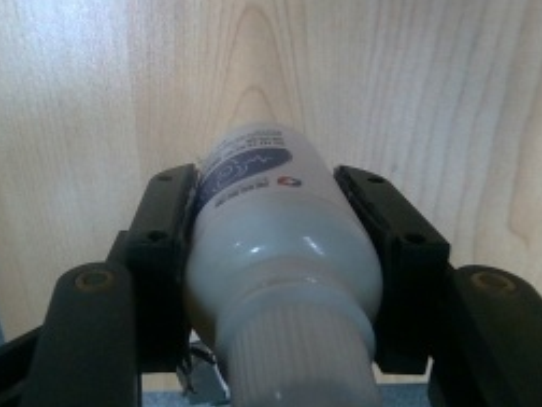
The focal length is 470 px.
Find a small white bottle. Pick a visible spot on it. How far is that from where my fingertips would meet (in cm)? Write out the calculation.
Where the fingertips would meet: pixel (255, 212), depth ≈ 11.2 cm
Small white bottle: pixel (284, 265), depth ≈ 6.9 cm
Ahead = object depth − fingertip depth = 6.9 − 11.2 = -4.3 cm
Right of the fingertips ≈ 0.1 cm
Down from the fingertips ≈ 0.5 cm
Total distance = √(ahead² + right² + down²) = √((-4.3)² + 0.1² + 0.5²) = 4.3 cm
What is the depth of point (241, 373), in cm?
6.0
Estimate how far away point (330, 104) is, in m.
0.18
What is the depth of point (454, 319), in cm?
6.9
